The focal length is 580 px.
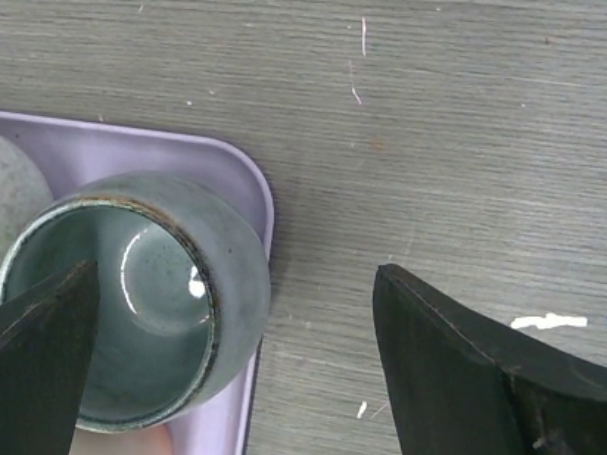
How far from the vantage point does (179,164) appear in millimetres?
267

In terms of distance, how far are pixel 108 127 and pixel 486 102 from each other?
0.564 ft

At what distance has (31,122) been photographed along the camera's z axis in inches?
10.44

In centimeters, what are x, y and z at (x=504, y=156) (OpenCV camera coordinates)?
(8.7, -3.1, 26.1)

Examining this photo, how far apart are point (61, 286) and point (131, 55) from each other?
178 mm

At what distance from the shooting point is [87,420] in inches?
7.48

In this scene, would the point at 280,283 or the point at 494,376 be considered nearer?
the point at 494,376

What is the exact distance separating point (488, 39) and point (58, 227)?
195 mm

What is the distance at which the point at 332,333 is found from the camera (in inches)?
10.72

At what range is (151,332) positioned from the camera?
266 millimetres

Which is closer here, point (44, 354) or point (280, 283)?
point (44, 354)

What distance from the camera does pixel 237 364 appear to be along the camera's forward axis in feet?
0.687

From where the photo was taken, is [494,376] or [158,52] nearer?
[494,376]

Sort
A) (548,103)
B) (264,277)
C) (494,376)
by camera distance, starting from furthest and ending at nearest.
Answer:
(548,103), (264,277), (494,376)

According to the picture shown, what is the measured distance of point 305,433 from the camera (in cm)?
27.7

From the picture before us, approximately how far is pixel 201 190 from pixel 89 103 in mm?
96

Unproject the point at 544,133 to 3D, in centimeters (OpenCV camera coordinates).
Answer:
(10.3, -4.1, 26.0)

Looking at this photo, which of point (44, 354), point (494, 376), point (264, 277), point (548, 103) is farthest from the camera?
point (548, 103)

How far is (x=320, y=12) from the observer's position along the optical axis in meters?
0.261

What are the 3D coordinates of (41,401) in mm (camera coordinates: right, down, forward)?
(-49, 33, 105)

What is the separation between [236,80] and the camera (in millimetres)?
265

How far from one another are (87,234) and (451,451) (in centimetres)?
17.9

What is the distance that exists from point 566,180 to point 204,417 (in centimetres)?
19.6
